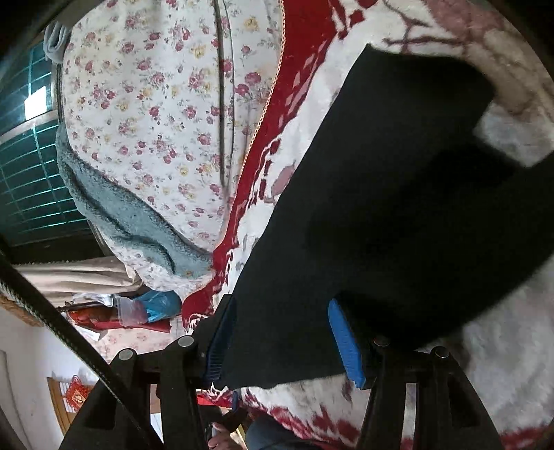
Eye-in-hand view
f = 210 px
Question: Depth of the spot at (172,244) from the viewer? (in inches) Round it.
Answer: In camera coordinates, the spot at (172,244) has a depth of 23 in.

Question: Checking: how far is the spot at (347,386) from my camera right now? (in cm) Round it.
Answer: The spot at (347,386) sits 13 cm from the camera.

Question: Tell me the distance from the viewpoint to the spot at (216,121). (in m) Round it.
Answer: In this image, the depth of the spot at (216,121) is roughly 0.31 m.

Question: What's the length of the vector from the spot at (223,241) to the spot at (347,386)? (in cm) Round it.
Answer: Between the spot at (223,241) and the spot at (347,386), the distance is 50 cm.

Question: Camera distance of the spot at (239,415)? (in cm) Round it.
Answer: In camera coordinates, the spot at (239,415) has a depth of 39 cm.

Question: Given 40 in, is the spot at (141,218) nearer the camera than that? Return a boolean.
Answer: True

